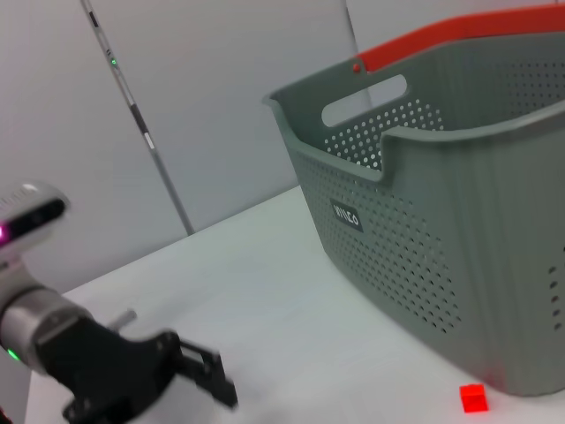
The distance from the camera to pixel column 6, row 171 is 29.6 in.
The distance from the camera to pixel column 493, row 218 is 11.6 in.
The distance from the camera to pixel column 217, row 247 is 30.7 in.
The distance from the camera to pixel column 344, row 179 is 16.9 in.
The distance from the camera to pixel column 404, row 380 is 16.5 in.
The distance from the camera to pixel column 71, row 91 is 29.3 in.
